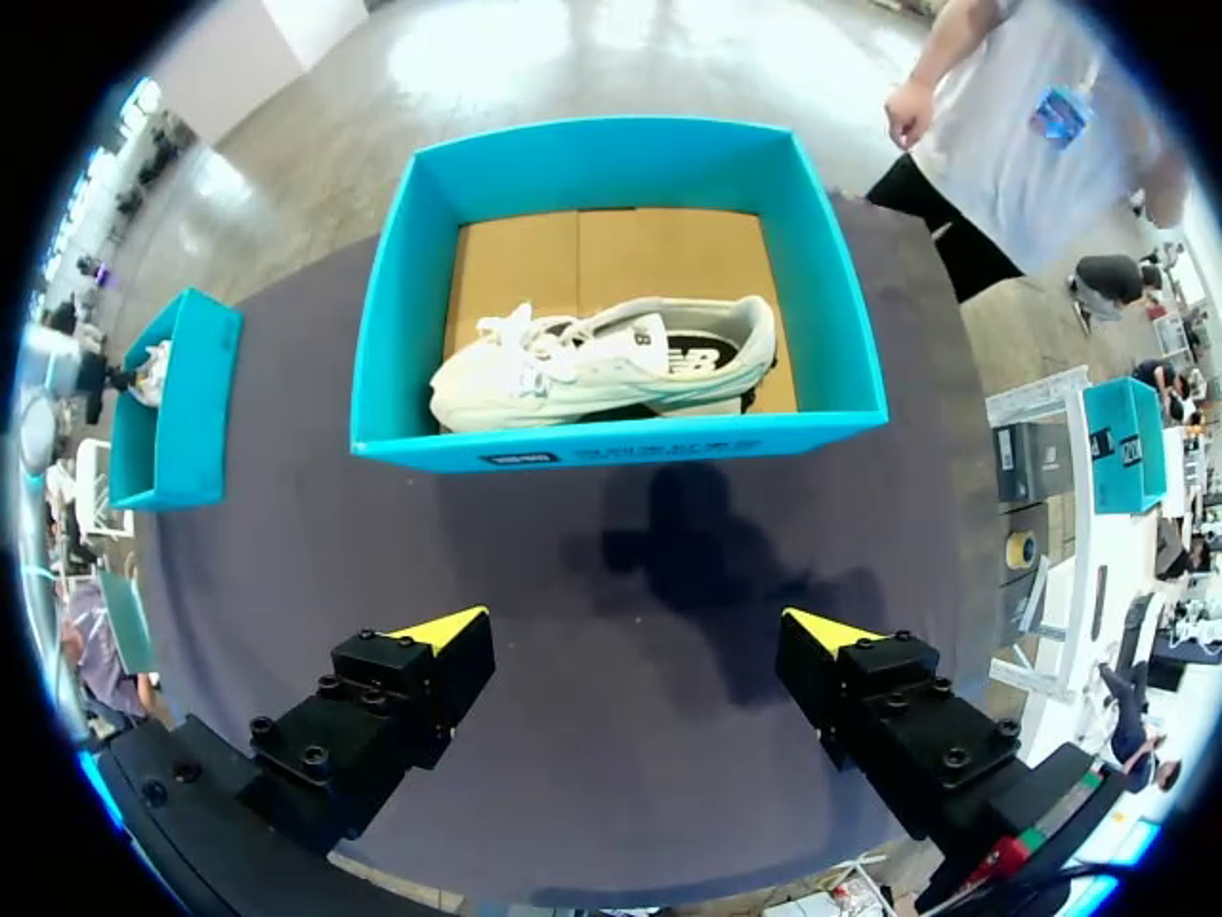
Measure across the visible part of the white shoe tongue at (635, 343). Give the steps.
Actual size ≈ 6.0 cm
Edges: (583, 343), (667, 343)
Size in pixels = 667 - 583 = 84 px
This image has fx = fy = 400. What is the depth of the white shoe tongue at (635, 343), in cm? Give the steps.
Distance from the camera = focal length · actual size / size in pixels = 400 · 6.0 / 84 = 28.6 cm
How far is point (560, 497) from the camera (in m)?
0.363
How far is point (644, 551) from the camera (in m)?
0.361
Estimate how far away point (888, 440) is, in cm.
37.9
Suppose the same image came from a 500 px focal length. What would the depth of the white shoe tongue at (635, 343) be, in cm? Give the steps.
Distance from the camera = focal length · actual size / size in pixels = 500 · 6.0 / 84 = 35.7 cm
